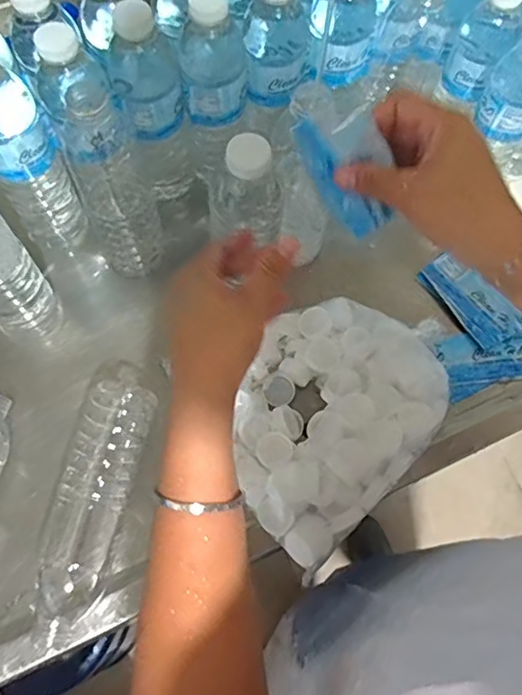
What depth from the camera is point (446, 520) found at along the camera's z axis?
51.99 inches

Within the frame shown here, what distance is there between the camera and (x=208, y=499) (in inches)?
12.05

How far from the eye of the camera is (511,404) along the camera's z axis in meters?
0.52

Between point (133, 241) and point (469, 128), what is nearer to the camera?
point (469, 128)

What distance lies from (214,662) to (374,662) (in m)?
0.09

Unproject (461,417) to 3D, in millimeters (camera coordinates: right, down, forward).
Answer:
(194, 68, 529)

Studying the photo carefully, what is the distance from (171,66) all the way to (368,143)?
0.23 m

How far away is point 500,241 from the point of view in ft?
1.02

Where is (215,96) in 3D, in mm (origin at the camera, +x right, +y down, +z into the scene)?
(-41, -226, 492)

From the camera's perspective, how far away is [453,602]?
29.3cm

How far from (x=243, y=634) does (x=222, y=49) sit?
45.9 centimetres

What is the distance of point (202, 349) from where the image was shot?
313mm

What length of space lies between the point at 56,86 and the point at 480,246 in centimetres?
36.9

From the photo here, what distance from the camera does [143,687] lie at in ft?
0.95

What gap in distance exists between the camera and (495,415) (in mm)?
517

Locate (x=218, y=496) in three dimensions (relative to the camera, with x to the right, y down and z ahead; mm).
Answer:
(-24, 84, 309)

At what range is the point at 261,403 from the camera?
1.622 feet

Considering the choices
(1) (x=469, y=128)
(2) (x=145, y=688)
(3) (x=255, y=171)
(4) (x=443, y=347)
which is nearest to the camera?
(2) (x=145, y=688)

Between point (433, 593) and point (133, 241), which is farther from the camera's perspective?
point (133, 241)

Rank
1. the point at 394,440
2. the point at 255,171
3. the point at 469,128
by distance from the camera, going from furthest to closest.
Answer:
1. the point at 394,440
2. the point at 255,171
3. the point at 469,128

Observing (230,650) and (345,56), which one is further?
(345,56)

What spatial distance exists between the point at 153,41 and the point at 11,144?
0.15 meters

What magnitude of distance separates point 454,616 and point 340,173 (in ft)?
0.85
